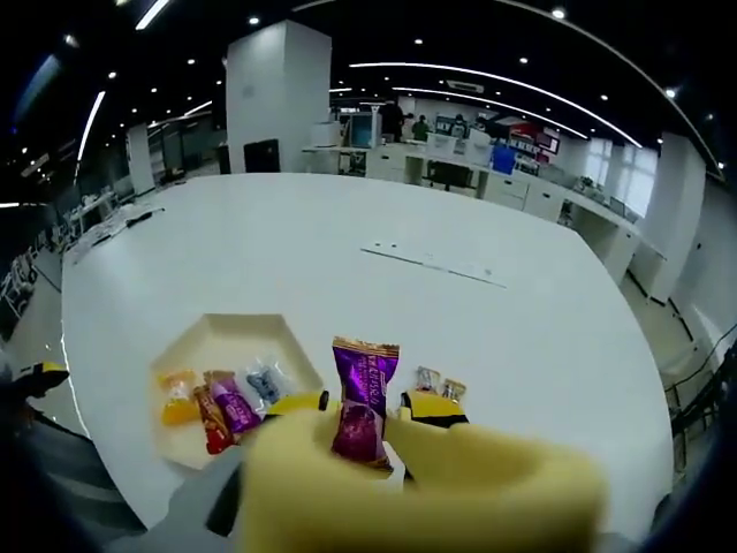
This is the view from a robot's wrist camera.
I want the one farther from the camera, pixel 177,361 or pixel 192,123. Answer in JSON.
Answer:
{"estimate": "pixel 192,123"}
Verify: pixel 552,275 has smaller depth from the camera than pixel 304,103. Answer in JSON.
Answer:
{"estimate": true}
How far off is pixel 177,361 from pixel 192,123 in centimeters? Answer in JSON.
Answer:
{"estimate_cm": 696.8}
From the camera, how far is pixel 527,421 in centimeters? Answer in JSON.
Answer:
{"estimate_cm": 19.7}
